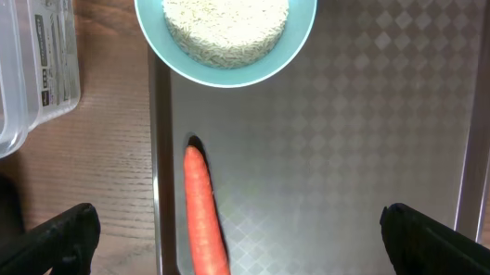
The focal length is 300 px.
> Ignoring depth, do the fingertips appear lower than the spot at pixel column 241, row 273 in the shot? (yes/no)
No.
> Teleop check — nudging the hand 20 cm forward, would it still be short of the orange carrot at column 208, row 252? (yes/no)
no
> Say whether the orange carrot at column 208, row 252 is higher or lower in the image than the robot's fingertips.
The orange carrot at column 208, row 252 is lower in the image.
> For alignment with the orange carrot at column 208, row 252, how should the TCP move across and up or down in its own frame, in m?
The sideways and vertical offset from the gripper's axis to the orange carrot at column 208, row 252 is 0.028 m to the left and 0.142 m down.
